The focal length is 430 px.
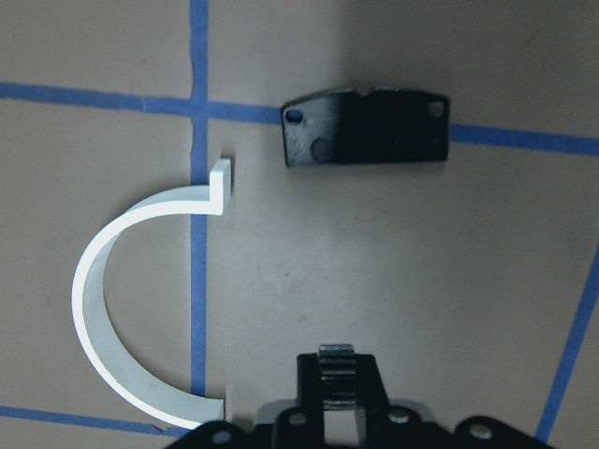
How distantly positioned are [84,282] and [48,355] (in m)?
0.091

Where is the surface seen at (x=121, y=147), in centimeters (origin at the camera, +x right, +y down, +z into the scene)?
(-10.6, -4.6, 25.3)

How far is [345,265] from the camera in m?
0.270

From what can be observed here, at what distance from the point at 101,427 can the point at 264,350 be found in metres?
0.145

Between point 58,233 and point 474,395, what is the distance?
0.294 m

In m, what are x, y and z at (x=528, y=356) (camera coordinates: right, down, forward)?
(0.148, 0.086, 0.284)

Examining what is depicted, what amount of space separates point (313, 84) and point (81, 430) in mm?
303

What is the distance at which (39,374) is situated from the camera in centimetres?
31.1

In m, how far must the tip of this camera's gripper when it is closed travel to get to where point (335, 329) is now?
0.126

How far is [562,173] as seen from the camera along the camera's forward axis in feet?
0.800

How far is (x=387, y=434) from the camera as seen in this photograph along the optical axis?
107mm

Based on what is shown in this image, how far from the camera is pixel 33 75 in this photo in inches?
9.57

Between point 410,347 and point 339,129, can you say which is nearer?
point 339,129

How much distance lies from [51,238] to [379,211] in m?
0.206

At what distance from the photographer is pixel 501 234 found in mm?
257

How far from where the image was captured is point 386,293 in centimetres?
27.5

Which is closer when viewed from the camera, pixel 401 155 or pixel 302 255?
pixel 401 155

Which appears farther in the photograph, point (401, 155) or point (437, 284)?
point (437, 284)

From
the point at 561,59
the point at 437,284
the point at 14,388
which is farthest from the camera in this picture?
the point at 14,388

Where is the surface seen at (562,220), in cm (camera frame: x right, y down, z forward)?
(15.2, -0.4, 25.2)

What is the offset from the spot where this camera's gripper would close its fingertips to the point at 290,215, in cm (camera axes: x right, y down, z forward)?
(-1.9, -6.4, 10.1)

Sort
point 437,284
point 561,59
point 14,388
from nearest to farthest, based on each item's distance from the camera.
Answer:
point 561,59
point 437,284
point 14,388

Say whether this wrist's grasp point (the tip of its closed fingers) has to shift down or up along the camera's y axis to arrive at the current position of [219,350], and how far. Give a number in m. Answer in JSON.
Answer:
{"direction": "down", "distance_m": 0.027}

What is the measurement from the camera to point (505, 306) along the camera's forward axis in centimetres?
27.3

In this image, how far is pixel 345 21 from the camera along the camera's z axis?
8.86 inches

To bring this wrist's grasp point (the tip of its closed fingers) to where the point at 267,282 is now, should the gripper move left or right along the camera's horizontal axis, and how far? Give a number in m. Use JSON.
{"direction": "left", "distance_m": 0.035}

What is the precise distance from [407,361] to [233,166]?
171mm
